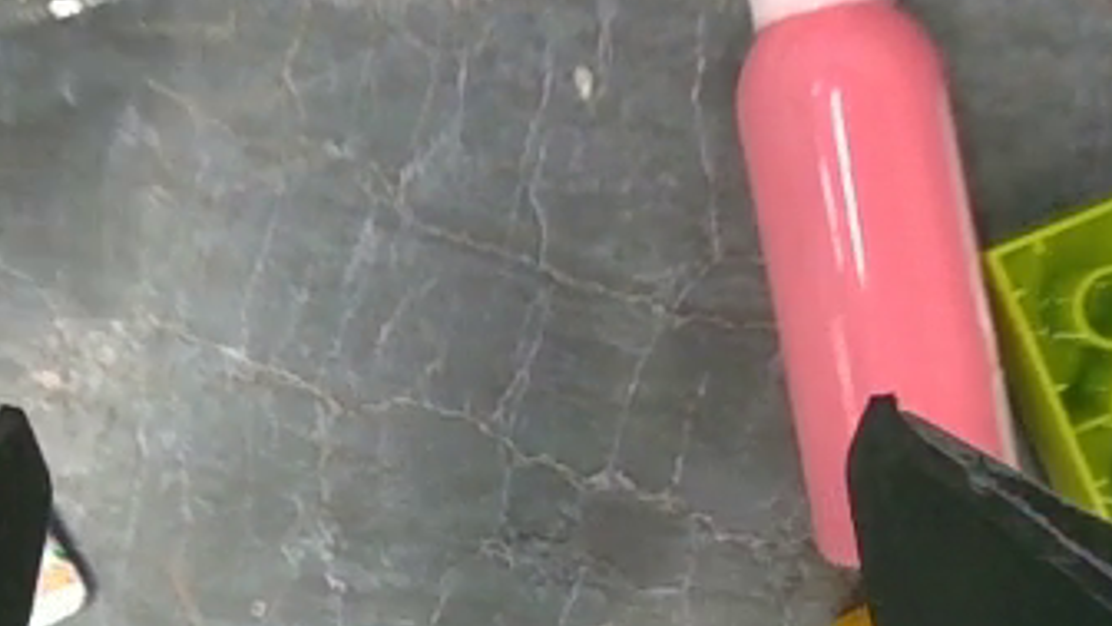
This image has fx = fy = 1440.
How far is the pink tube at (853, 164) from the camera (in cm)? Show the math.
Actual span ≈ 3.1 cm
Endpoints: (751, 184), (953, 146)
Span in the image = √((953 − 751)² + (184 − 146)²) = 206 px
Depth = focal length × actual span ÷ span in the image = 1440 × 3.1 ÷ 206 = 21.7 cm
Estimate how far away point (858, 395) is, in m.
0.219
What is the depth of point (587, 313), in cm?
25.0
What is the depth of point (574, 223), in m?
0.250
